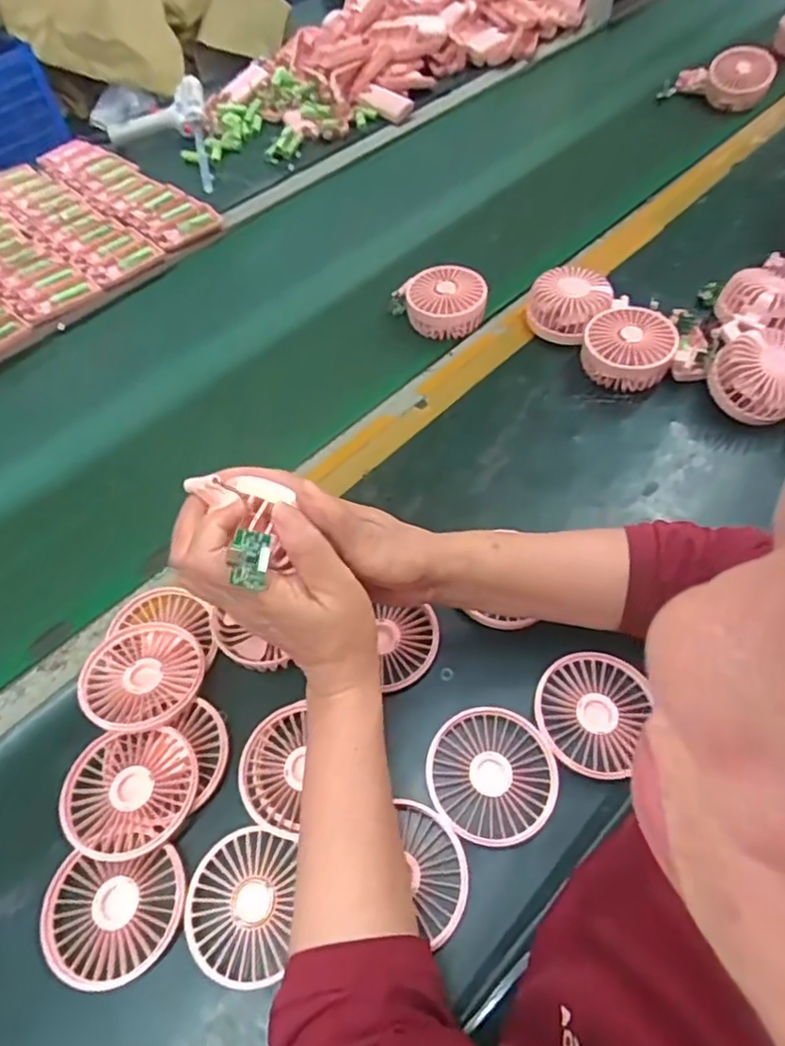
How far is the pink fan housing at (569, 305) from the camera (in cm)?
64.6
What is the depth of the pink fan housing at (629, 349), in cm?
60.9
